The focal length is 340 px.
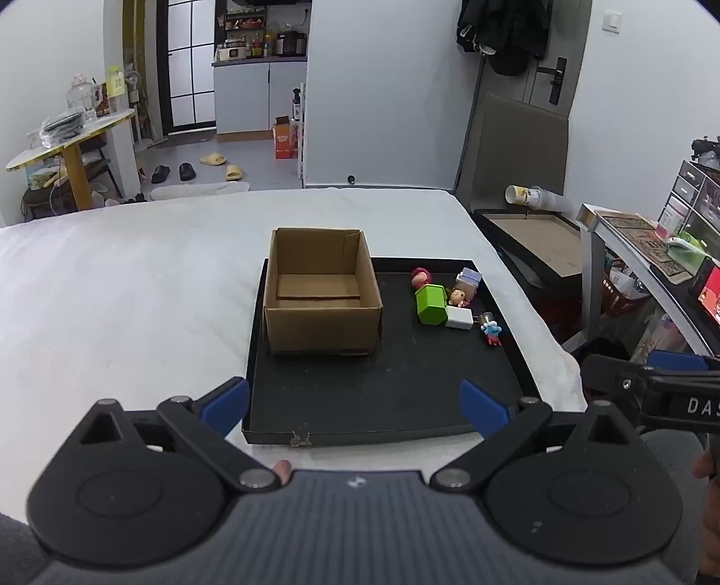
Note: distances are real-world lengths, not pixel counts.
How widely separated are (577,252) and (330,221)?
704 mm

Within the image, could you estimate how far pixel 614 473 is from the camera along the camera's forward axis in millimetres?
50

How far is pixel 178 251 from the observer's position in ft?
2.096

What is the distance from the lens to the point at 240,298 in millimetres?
545

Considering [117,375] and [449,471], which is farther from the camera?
[117,375]

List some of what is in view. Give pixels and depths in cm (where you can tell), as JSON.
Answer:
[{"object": "lilac box", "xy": [468, 277], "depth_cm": 57.6}, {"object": "green block", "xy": [430, 306], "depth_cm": 50.5}, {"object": "black tray", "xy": [387, 405], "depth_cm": 41.9}, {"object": "low dark table", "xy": [531, 243]}, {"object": "white bed", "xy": [135, 293], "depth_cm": 53.5}, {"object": "white charger", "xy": [459, 320], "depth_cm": 52.3}]

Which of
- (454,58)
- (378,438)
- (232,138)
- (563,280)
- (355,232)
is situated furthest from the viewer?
(232,138)

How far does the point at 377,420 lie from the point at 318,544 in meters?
0.377

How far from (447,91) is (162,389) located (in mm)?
1782

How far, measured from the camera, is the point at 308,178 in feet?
5.821

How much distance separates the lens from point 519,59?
3.290 feet

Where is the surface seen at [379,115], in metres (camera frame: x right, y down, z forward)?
(0.121, -0.963, 1.549)

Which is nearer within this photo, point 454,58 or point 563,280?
point 563,280

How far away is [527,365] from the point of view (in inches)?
17.75

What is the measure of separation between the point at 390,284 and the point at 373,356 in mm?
168

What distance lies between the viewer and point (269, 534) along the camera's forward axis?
0.044 m

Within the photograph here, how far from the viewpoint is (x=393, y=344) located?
0.497 metres

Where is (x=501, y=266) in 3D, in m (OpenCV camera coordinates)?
(0.311, -0.077, 0.672)
